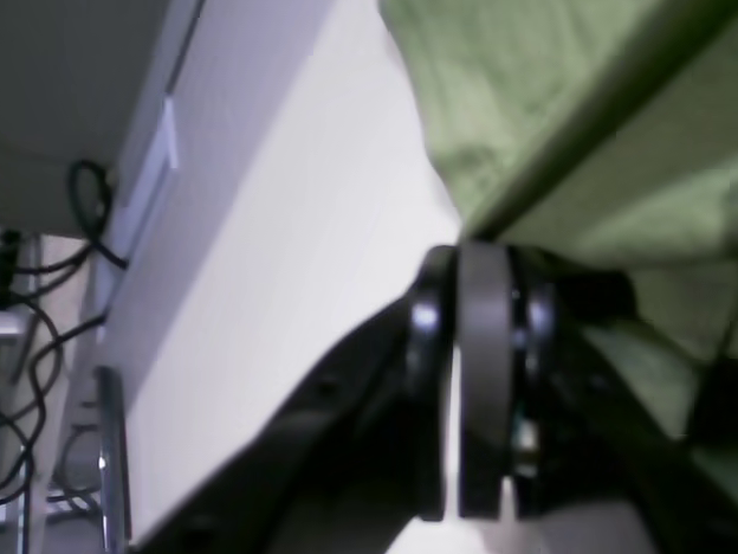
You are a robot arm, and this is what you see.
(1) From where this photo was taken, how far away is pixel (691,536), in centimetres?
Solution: 5.6 cm
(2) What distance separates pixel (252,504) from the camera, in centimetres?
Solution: 6.7 cm
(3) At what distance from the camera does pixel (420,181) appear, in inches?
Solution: 8.1 in
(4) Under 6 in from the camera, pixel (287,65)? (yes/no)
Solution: no
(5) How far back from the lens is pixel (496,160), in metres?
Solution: 0.175 m
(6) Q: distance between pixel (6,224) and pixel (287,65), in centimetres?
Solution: 42.4 cm
